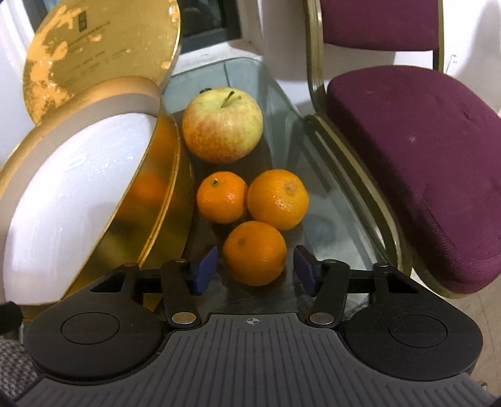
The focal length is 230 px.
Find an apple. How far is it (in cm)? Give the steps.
Location: (222, 125)
Endpoints: (181, 125), (263, 125)
Apparent span = 263 − 181 = 82 px
True span ≈ 7.4 cm
Depth = focal length × true span ÷ apparent span = 230 × 7.4 ÷ 82 = 20.8 cm
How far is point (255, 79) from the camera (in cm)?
39.1
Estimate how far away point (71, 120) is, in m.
0.279
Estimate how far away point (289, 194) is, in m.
0.166
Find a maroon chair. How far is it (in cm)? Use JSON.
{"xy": [407, 157], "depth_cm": 21.7}
